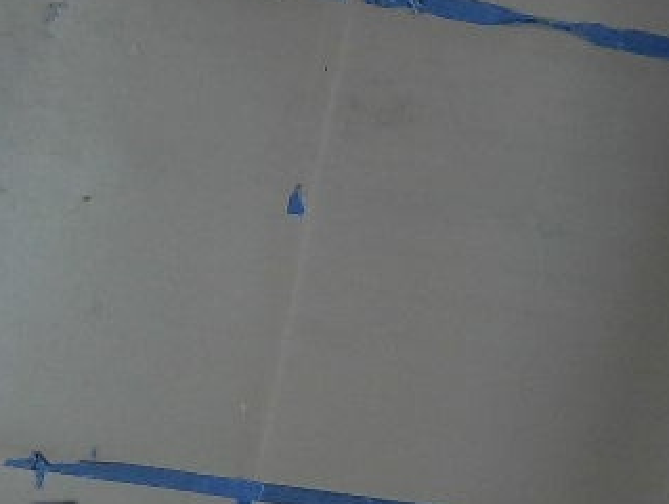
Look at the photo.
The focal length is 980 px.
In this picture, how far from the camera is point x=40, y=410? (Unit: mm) 454 mm
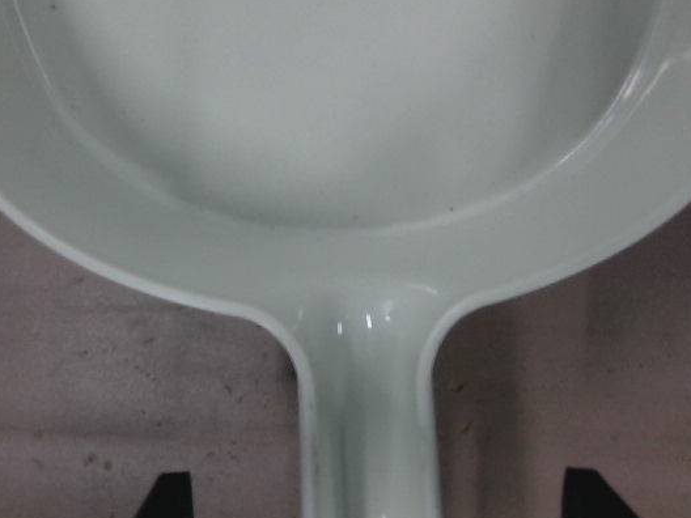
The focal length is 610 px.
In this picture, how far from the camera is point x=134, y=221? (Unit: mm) 171 mm
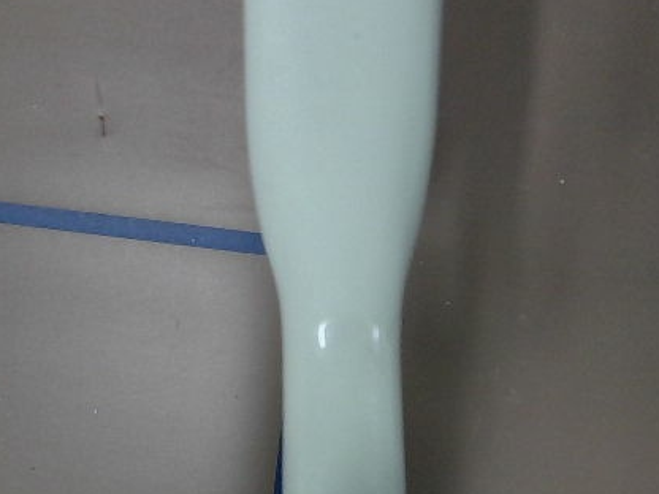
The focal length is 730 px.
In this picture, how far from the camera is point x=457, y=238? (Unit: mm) 334 mm
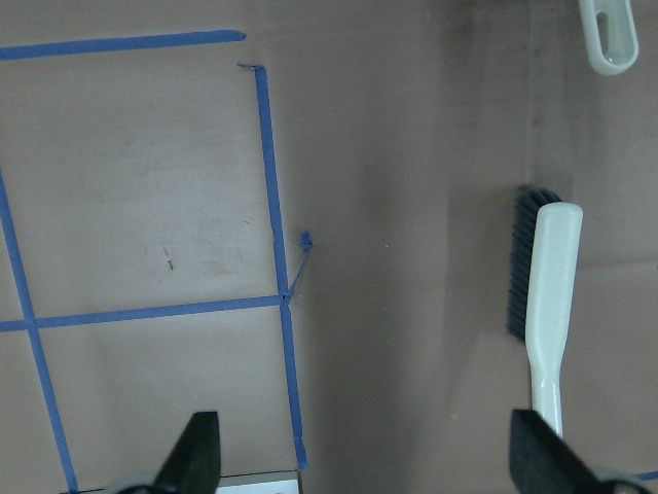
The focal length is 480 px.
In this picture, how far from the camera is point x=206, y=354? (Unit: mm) 471 mm
